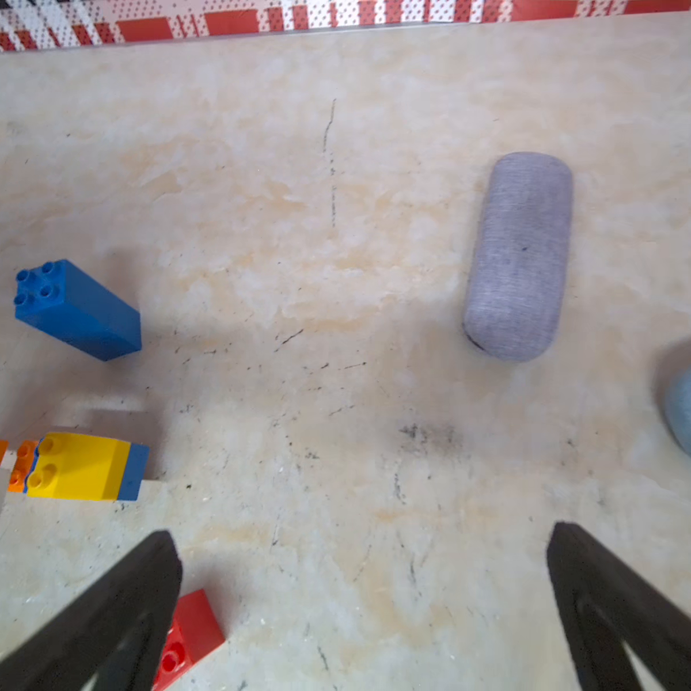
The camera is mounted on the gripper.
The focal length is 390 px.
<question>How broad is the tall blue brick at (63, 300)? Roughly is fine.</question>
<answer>2 inches.</answer>
